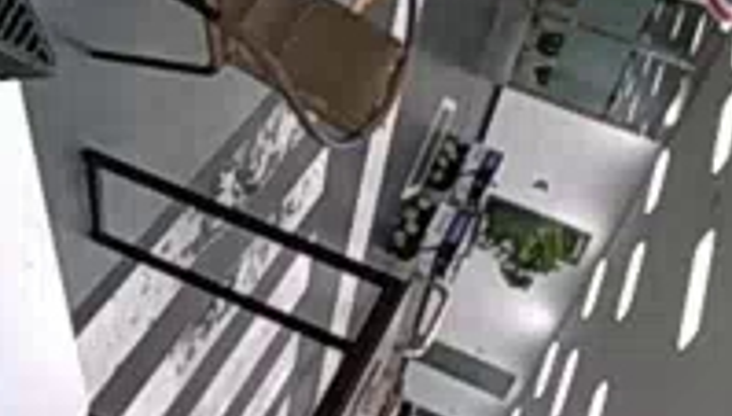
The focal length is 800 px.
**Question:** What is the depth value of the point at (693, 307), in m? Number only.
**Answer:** 6.422

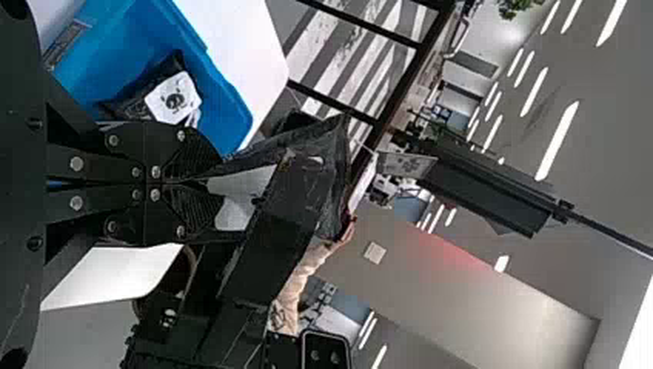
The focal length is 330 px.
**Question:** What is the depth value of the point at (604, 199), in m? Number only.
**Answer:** 3.041

